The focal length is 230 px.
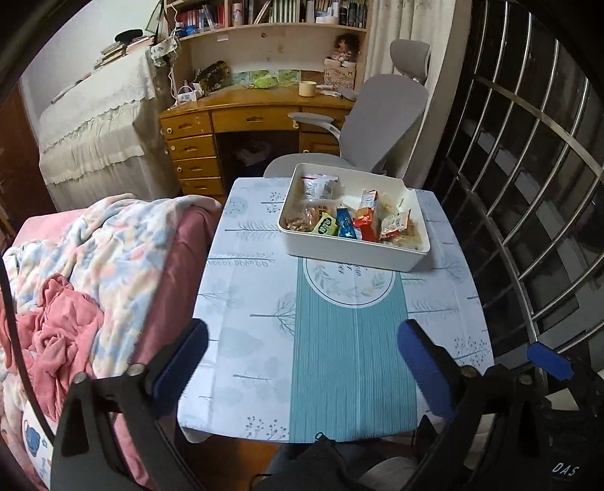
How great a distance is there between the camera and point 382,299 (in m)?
0.467

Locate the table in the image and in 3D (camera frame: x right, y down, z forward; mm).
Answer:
(245, 302), at (-110, 93, 454)

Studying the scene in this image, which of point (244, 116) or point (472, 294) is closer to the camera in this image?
point (472, 294)

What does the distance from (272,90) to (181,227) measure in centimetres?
106.2

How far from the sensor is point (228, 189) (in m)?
1.571

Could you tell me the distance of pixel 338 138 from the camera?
3.608 ft

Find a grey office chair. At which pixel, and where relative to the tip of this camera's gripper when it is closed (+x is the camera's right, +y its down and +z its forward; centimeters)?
(385, 121), offset (32.0, -54.3, 60.2)

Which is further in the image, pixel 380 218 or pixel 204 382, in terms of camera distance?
pixel 380 218

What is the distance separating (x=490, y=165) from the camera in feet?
1.720

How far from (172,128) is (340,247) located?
4.261ft

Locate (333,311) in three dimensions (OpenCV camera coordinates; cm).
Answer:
(6.4, 10.9, 45.1)

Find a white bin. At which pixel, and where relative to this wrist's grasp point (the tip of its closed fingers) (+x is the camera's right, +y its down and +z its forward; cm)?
(351, 258), offset (10.9, -2.9, 36.3)

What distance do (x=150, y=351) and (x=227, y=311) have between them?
0.324 m

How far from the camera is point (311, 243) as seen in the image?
47.2cm

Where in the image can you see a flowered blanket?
(94,245)

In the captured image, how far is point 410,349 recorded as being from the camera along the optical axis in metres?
0.097

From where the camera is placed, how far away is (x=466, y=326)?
0.424 m

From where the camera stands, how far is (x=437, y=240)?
0.574m

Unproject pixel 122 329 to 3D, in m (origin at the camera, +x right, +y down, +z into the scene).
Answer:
(-0.501, 0.205, 0.489)

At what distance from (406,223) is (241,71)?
162.4 cm

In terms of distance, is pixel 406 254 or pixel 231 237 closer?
pixel 406 254

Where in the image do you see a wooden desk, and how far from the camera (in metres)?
(245,117), 1.088 metres
